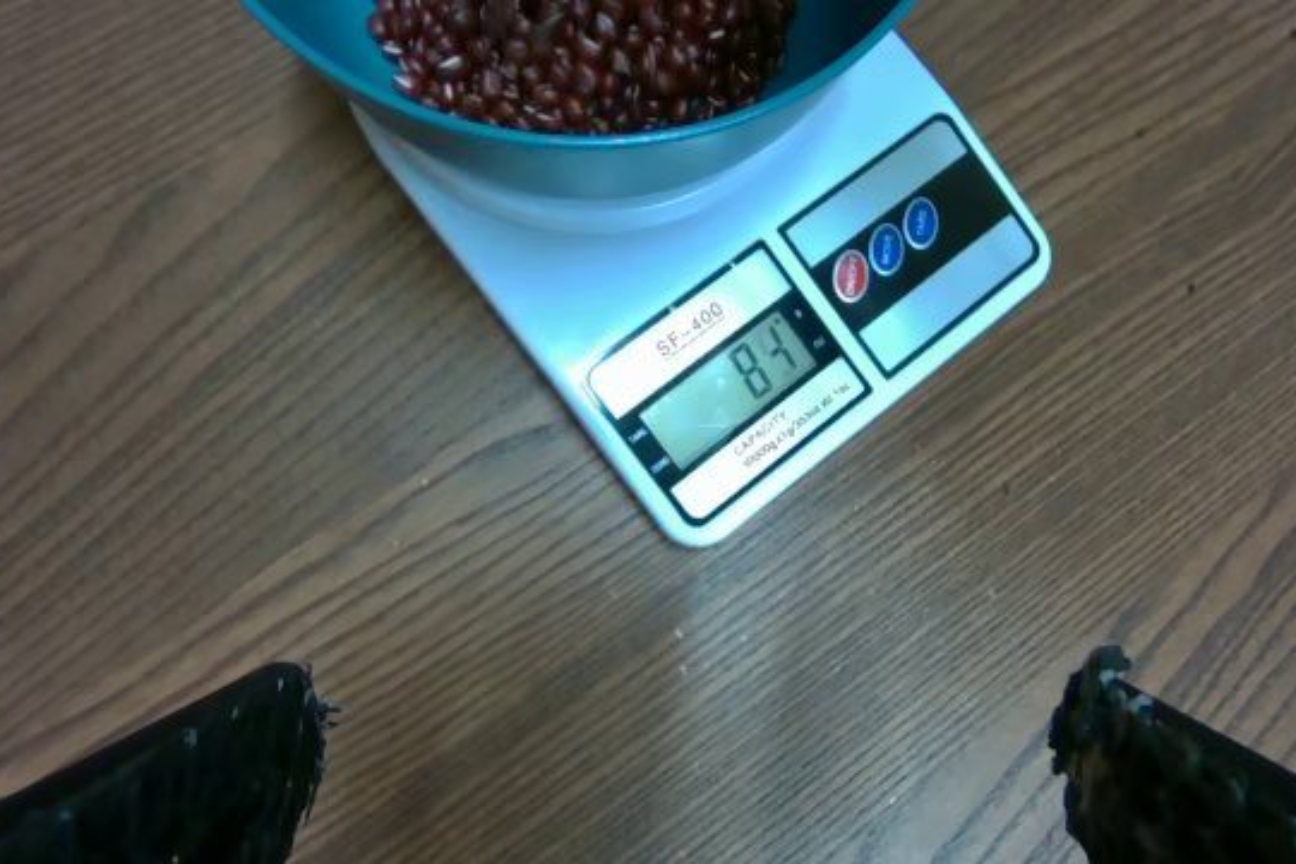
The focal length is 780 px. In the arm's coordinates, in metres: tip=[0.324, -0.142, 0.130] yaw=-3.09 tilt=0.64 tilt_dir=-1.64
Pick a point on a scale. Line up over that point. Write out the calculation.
Scale: at (733, 310)
Spot straight below the gripper: (658, 629)
Offset right in the image ≈ 0.020 m
Offset up in the image ≈ 0.091 m
Image right, in the arm's axes = (cos(yaw), sin(yaw)) = (cos(-3.09), sin(-3.09)) = (-0.999, -0.052)
Image up, in the arm's axes = (-sin(yaw), cos(yaw)) = (0.052, -0.999)
Move = offset right * image right + offset up * image up = 0.020 * (-0.999, -0.052) + 0.091 * (0.052, -0.999) = (-0.015, -0.092) m
New position = tip + move = (0.324, -0.142) + (-0.015, -0.092) = (0.309, -0.234) m
Length of the move = sqrt((-0.015)^2 + (-0.092)^2) = 0.093 m
Lined up already (within 0.02 m)? 0.093 >= 0.02, so no
